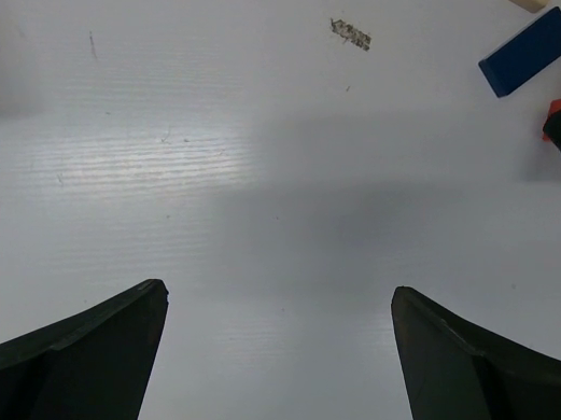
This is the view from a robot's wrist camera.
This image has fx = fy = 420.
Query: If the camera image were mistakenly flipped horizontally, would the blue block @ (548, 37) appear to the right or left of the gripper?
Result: left
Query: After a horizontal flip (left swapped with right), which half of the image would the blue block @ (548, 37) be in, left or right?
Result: left
